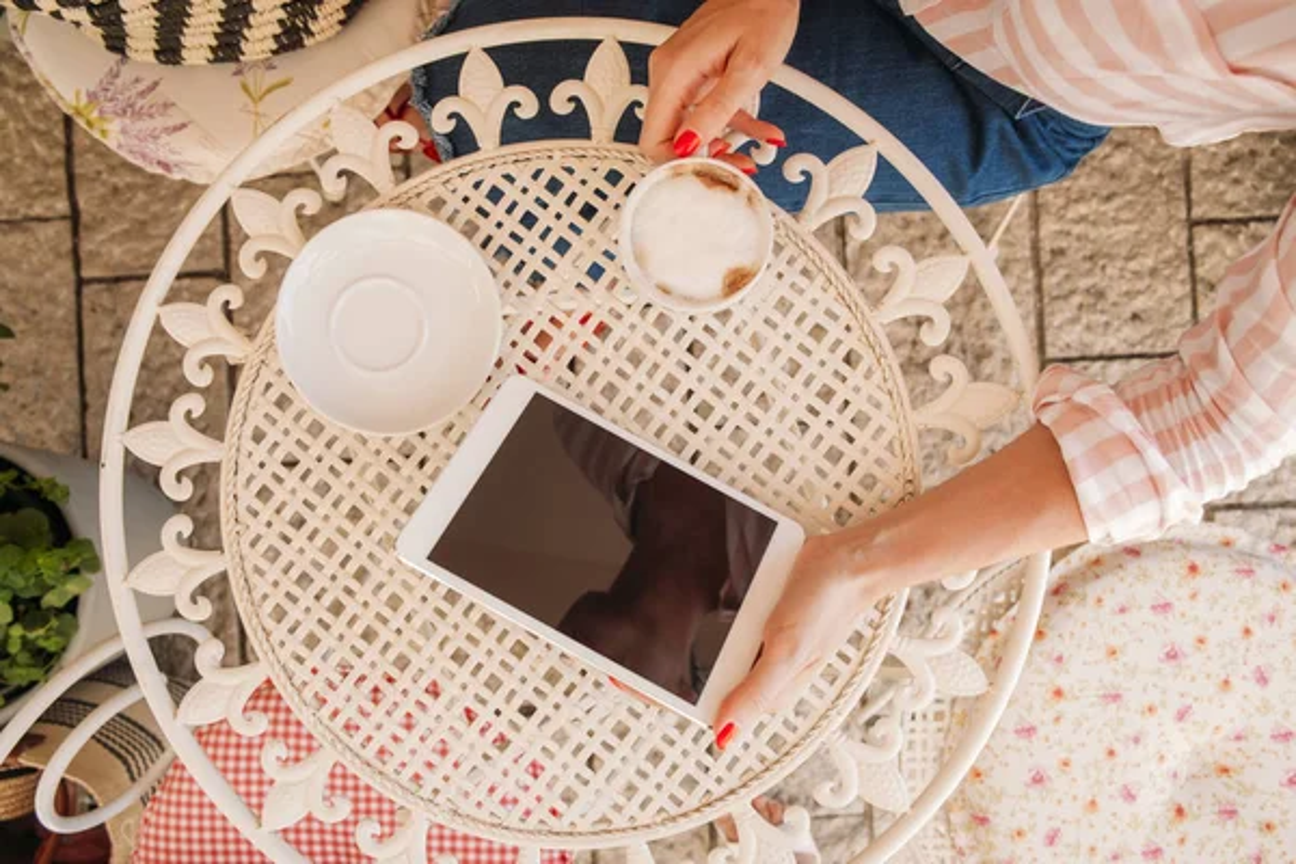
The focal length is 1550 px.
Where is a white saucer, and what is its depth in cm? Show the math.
Pixel: (387, 322)
Edge pixels: (297, 387), (480, 255)
Apparent size = sqrt((480 - 297)^2 + (387 - 255)^2) = 226 px
Real size ≈ 13.3 cm
Depth = focal length * real size / apparent size = 1550 * 13.3 / 226 = 91.2 cm
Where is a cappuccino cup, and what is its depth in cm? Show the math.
Pixel: (696, 236)
Edge pixels: (659, 303), (731, 165)
Apparent size = sqrt((731 - 659)^2 + (303 - 165)^2) = 156 px
Real size ≈ 8.9 cm
Depth = focal length * real size / apparent size = 1550 * 8.9 / 156 = 88.4 cm
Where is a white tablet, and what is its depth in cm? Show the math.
Pixel: (605, 547)
Edge pixels: (450, 465), (761, 629)
Apparent size = sqrt((761 - 450)^2 + (629 - 465)^2) = 352 px
Real size ≈ 20.2 cm
Depth = focal length * real size / apparent size = 1550 * 20.2 / 352 = 88.9 cm
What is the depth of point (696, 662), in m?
0.883
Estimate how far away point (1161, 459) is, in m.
0.840
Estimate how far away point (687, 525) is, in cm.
89.6
